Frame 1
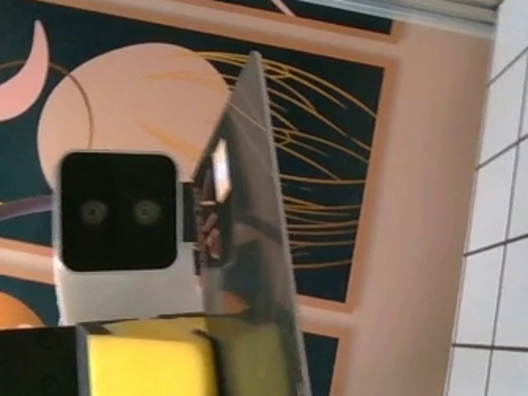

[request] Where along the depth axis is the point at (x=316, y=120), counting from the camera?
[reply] 79.5cm
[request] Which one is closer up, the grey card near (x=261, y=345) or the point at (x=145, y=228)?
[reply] the grey card near (x=261, y=345)
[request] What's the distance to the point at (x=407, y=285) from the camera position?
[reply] 74.8cm
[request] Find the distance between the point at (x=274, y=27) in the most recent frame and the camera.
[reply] 81.9cm
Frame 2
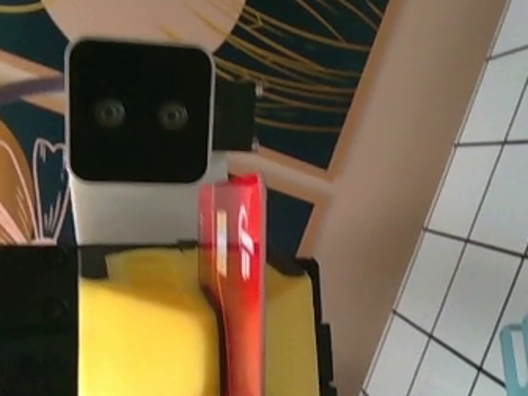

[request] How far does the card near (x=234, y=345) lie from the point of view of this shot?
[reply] 9.9cm
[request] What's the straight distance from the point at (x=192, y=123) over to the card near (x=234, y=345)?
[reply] 10.0cm
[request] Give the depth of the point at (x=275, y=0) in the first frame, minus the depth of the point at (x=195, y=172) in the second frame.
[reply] 63.7cm
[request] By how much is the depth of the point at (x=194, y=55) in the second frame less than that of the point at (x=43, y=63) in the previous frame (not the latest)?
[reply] 60.7cm
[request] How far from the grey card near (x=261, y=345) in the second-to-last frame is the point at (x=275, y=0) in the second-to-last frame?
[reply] 77.2cm
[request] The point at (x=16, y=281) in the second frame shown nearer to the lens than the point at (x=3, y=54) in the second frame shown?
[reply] yes
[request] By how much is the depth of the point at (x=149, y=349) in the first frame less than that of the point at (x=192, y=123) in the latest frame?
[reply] 5.0cm
